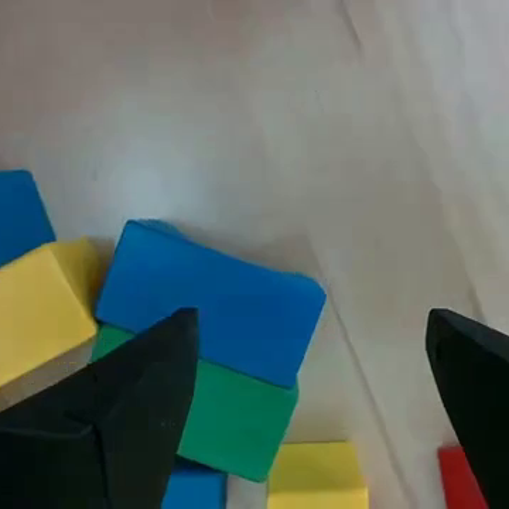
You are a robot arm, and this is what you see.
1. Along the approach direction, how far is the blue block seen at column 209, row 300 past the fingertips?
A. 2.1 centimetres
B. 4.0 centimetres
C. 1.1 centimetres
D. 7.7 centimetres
A
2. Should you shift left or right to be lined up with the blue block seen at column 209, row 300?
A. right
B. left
B
